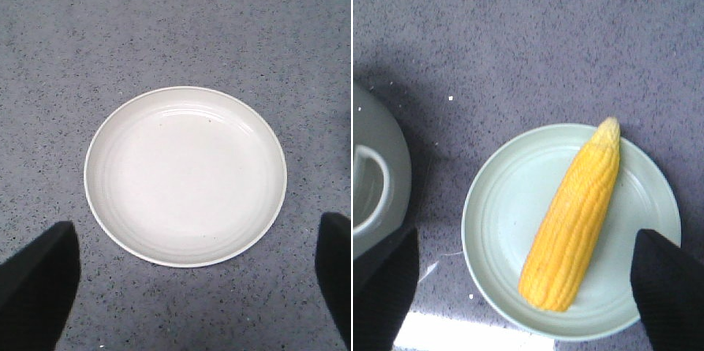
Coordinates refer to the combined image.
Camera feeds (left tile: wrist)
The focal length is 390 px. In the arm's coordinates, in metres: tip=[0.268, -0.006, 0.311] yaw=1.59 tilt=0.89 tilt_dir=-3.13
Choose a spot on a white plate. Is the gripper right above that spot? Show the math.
White plate: pixel (186, 174)
Where the gripper would land: (185, 323)
Gap right in the picture ~ -0.001 m
Gap up in the picture ~ 0.138 m
Picture right, in the arm's axes = (cos(yaw), sin(yaw)) = (cos(1.59), sin(1.59)) = (-0.019, 1.000)
Picture up, in the arm's axes = (-sin(yaw), cos(yaw)) = (-1.000, -0.019)
Move = gap right * picture right + gap up * picture up = -0.001 * (-0.019, 1.000) + 0.138 * (-1.000, -0.019) = (-0.138, -0.004) m
New position = tip + move = (0.268, -0.006) + (-0.138, -0.004) = (0.130, -0.010) m
Distance to move = sqrt((-0.138)**2 + (-0.004)**2) = 0.138 m
Lined up (within 0.02 m)? 0.138 >= 0.02, so no
